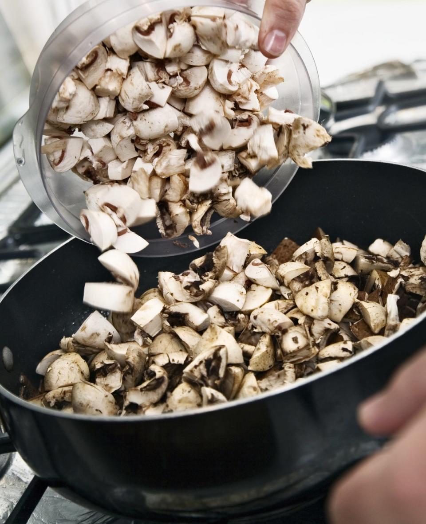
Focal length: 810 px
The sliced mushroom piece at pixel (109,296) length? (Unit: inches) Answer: 1.1
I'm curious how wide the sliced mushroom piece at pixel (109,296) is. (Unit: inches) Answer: 0.6
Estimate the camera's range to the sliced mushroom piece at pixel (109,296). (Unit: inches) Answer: 18.6
